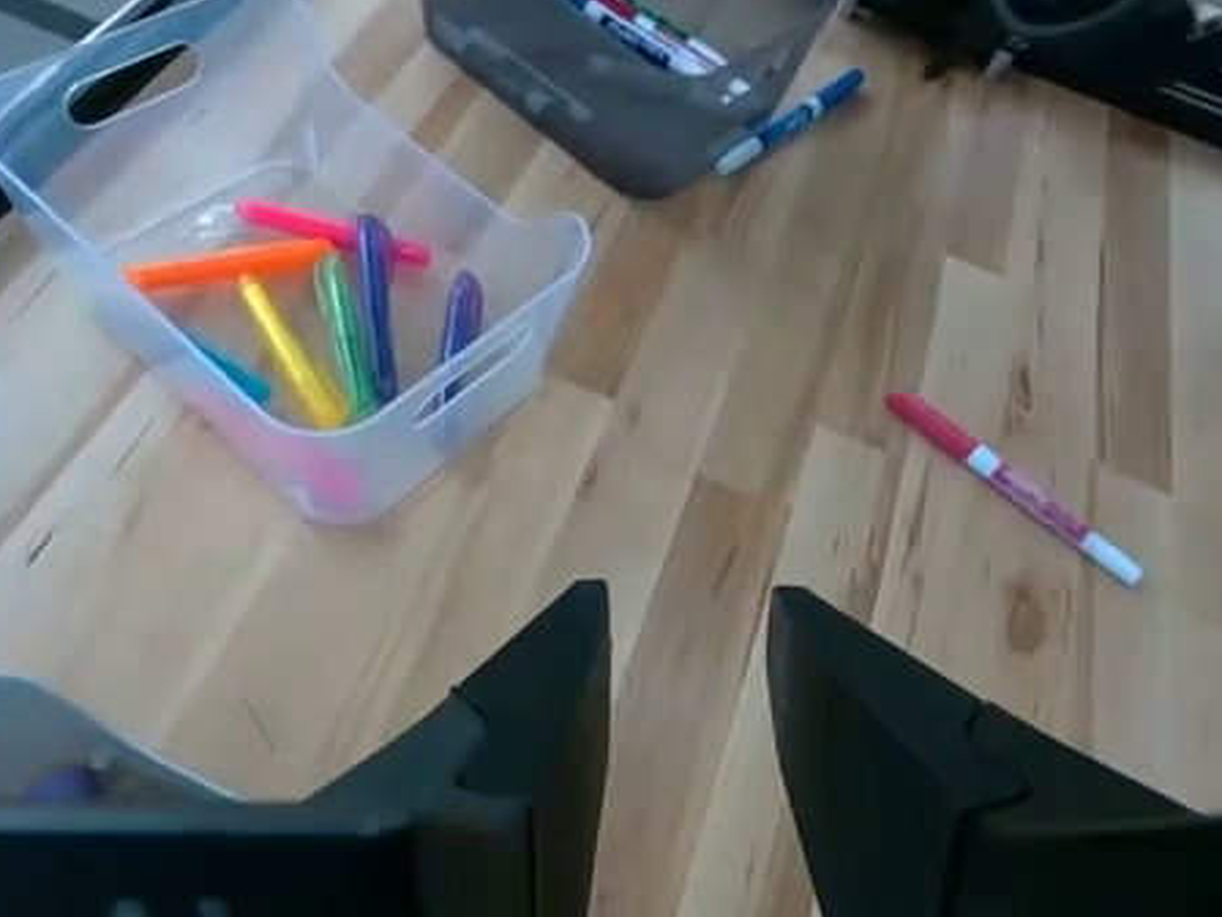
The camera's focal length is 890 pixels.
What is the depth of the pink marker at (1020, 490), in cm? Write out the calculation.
Actual span ≈ 13.6 cm
Endpoints: (893, 394), (1139, 579)
Span in pixels = √((1139 − 893)² + (579 − 394)²) = 308 px
Distance = focal length × actual span ÷ span in pixels = 890 × 13.6 ÷ 308 = 39.3 cm
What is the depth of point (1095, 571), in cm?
39.3
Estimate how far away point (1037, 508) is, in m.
0.402
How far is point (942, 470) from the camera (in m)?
0.405
